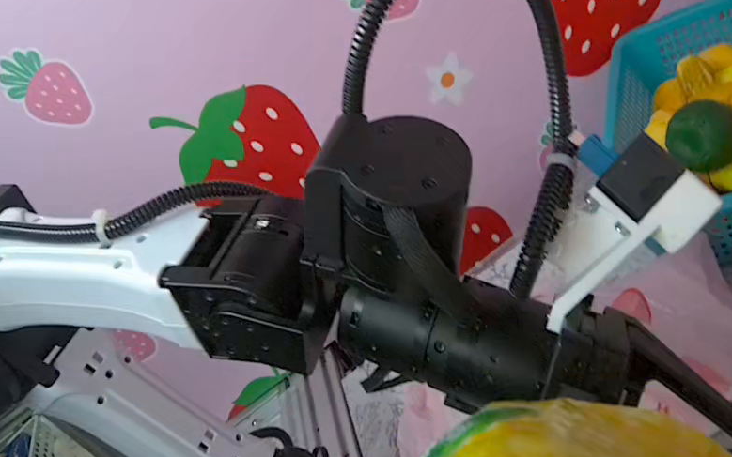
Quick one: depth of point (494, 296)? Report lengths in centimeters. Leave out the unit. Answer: 31
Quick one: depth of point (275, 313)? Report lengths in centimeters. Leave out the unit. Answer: 32
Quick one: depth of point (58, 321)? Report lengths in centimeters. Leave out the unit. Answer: 41
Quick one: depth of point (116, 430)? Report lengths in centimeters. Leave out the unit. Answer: 49
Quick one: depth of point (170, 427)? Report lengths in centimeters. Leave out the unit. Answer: 50
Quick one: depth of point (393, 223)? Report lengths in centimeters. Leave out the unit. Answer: 26
